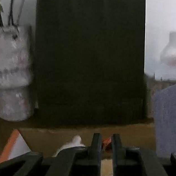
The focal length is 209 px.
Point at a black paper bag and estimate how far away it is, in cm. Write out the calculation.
Pixel: (90, 54)
Edges: (32, 56), (144, 56)
Apparent size = 144 - 32 = 112 px
True size: about 25.9 cm
Depth = focal length * true size / apparent size = 209 * 25.9 / 112 = 48.3 cm
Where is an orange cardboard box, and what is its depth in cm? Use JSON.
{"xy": [13, 145], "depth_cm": 28.9}
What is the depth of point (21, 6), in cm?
51.3
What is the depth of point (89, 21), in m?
0.453
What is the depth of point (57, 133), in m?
0.337
